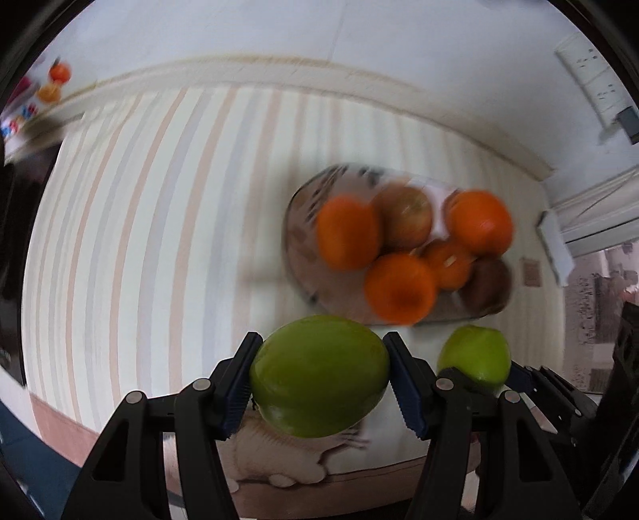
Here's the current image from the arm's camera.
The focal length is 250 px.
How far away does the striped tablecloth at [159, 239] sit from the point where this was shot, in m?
0.203 meters
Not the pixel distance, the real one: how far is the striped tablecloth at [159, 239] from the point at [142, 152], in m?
0.125 meters
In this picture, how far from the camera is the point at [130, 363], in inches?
6.9 inches
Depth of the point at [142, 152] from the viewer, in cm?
21.0 centimeters
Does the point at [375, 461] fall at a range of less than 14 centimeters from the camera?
No
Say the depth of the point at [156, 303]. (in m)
0.193 meters
